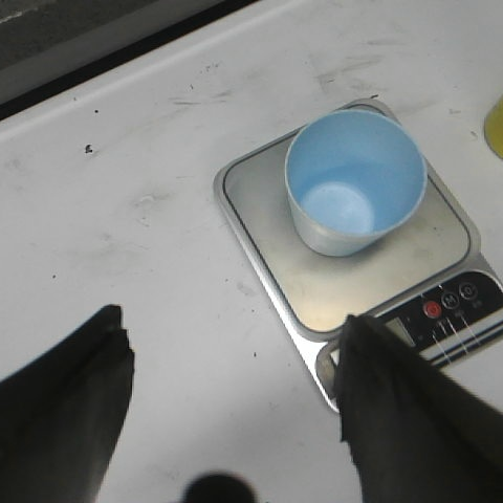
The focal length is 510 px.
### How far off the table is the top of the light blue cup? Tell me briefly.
The top of the light blue cup is 0.121 meters above the table.

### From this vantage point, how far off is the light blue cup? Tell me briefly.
Relative to the camera, the light blue cup sits at a depth of 0.347 meters.

